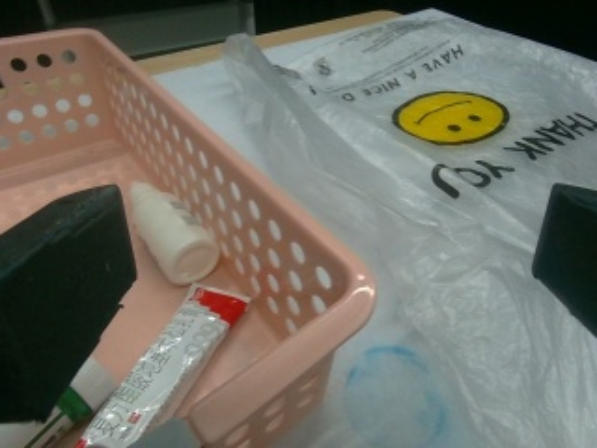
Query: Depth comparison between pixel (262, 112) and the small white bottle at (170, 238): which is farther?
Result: Pixel (262, 112)
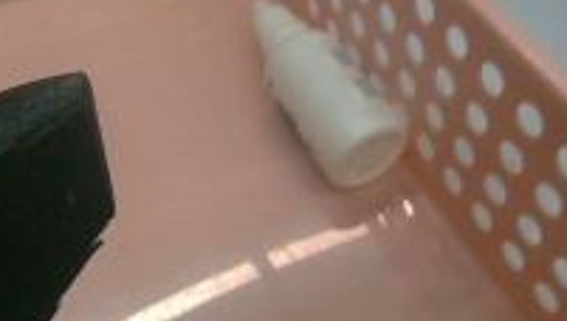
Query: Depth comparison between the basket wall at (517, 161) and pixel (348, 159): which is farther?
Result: Pixel (348, 159)
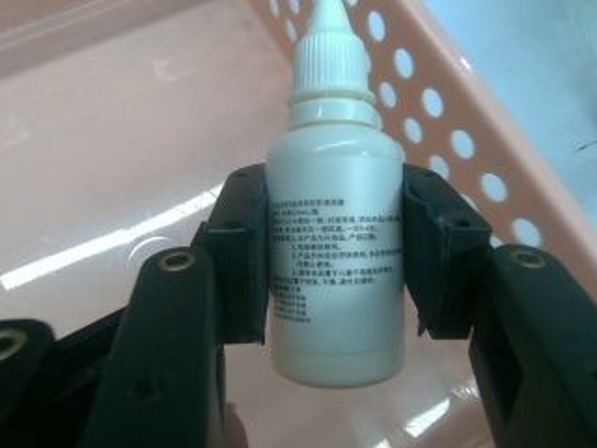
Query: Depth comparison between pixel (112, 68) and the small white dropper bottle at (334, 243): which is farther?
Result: Pixel (112, 68)
